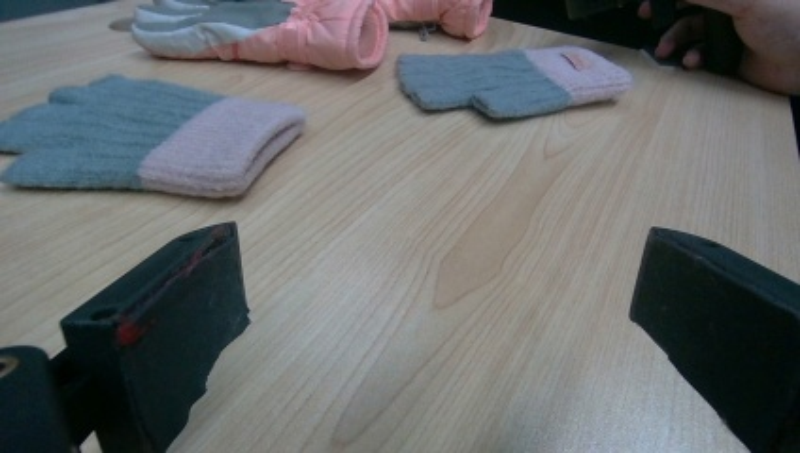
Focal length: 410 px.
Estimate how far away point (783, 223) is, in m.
0.200
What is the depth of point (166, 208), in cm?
18.8
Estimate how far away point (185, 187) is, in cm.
19.2
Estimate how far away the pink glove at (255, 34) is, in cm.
31.2
